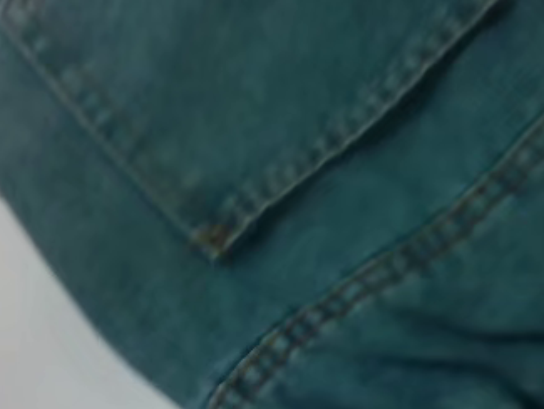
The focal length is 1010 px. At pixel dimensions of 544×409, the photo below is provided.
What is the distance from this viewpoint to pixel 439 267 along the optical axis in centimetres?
26.8

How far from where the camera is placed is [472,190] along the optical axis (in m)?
0.272

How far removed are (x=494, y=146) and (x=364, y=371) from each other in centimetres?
7.1

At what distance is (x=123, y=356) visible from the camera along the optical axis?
30.2cm

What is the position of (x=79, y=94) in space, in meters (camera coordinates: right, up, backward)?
(-0.059, 0.033, -0.323)

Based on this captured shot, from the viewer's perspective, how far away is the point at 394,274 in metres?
0.275

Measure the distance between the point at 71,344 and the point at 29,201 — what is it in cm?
4.7

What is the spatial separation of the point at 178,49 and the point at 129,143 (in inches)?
1.26

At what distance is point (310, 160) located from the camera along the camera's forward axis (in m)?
0.294

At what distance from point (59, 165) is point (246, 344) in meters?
0.086

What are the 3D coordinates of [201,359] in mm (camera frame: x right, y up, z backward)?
(-20, -44, -288)

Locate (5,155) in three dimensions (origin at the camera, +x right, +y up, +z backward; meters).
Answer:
(-0.083, 0.015, -0.331)

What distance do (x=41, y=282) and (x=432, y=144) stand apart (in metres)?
0.127

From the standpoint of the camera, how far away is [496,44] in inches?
11.13

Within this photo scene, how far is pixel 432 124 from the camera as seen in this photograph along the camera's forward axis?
28.5cm

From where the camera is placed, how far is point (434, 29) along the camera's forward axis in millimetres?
288

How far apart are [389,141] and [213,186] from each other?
0.053m

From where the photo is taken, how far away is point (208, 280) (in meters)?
0.294
